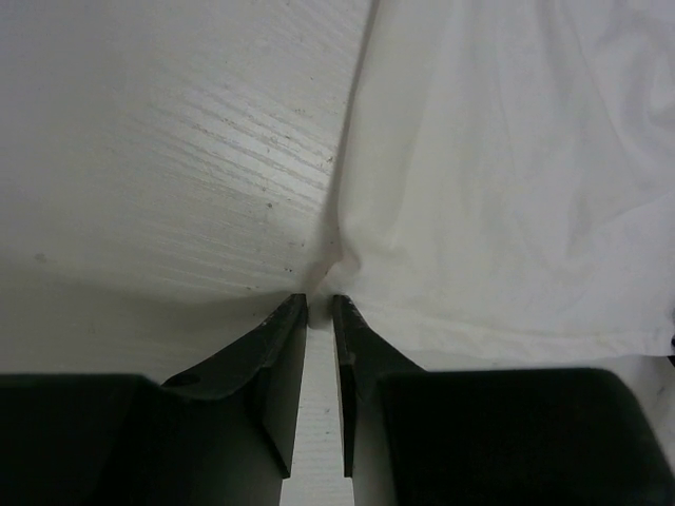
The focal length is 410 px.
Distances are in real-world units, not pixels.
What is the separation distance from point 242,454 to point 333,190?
108 mm

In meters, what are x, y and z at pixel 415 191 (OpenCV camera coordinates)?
(0.036, -0.028, 0.173)

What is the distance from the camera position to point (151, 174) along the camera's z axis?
12.1 centimetres

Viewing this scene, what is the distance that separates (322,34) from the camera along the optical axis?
0.139 m

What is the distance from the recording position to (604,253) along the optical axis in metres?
0.261

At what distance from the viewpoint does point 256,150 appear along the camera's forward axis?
135 millimetres

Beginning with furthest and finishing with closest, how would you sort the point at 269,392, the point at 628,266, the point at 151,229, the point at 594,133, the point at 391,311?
the point at 628,266 → the point at 594,133 → the point at 391,311 → the point at 151,229 → the point at 269,392

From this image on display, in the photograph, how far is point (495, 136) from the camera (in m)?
0.190

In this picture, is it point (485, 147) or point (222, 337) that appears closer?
point (222, 337)

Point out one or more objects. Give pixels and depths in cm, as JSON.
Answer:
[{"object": "clothes", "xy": [506, 190], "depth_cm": 20.1}]

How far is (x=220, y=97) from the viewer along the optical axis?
127 mm

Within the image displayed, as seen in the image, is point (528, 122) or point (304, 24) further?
point (528, 122)

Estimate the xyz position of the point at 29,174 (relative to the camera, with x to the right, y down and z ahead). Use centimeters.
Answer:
(-7.9, -2.2, 10.6)

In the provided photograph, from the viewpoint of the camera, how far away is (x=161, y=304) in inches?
5.10

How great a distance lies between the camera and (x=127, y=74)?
0.370 feet

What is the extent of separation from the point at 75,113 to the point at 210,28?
0.150ft

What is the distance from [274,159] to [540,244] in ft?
0.526

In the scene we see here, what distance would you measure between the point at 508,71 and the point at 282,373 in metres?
0.174
